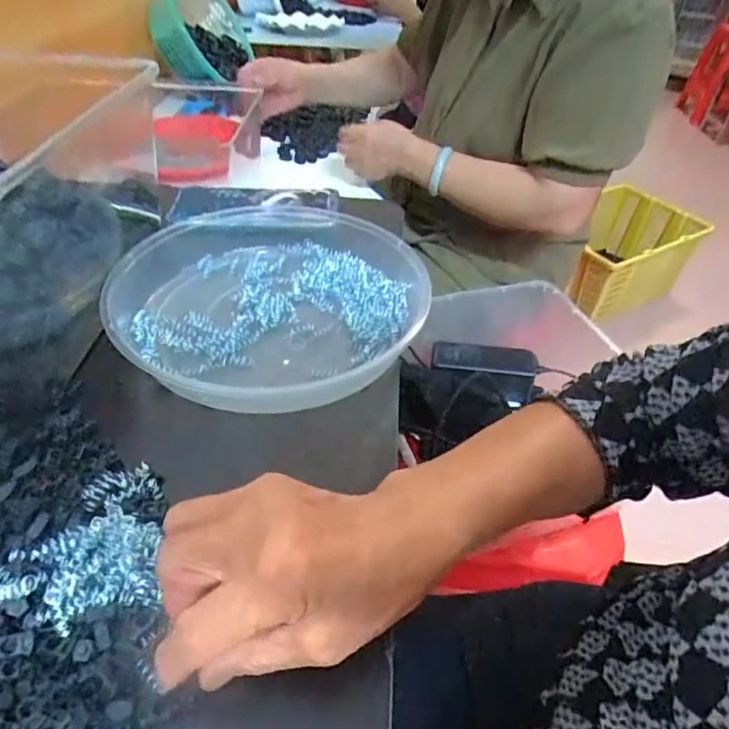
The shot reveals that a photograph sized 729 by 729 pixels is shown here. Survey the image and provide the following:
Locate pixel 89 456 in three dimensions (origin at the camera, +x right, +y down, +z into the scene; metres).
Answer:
(-0.162, 0.054, 0.321)

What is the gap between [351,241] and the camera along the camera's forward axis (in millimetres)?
492

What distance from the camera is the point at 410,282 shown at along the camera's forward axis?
43.7cm

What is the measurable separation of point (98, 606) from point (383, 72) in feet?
3.20

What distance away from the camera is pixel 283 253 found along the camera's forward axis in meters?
0.49

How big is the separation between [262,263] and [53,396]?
0.681ft

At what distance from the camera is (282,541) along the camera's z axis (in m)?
0.20

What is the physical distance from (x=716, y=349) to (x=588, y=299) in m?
1.41

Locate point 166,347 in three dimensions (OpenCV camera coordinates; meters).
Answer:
(-0.141, -0.012, 0.389)

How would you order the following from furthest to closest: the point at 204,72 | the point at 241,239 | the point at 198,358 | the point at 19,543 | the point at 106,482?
the point at 204,72
the point at 241,239
the point at 198,358
the point at 106,482
the point at 19,543

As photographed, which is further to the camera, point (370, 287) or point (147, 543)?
point (370, 287)

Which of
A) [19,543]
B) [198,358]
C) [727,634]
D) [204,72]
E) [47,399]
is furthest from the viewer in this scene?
[204,72]

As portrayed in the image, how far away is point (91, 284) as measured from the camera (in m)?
0.38

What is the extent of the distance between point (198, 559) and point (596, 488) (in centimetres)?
21.1

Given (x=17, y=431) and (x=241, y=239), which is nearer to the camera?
(x=17, y=431)

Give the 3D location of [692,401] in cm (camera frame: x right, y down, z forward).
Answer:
(16.8, 1.9, 27.5)

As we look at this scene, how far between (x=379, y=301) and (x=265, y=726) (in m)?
0.29

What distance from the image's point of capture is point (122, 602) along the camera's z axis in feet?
0.83

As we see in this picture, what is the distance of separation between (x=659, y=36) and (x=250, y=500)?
32.06 inches

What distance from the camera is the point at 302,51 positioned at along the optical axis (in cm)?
134.6

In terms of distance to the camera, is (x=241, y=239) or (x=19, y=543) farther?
(x=241, y=239)

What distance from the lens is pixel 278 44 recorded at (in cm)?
132.6

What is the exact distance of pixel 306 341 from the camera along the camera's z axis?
16.14 inches
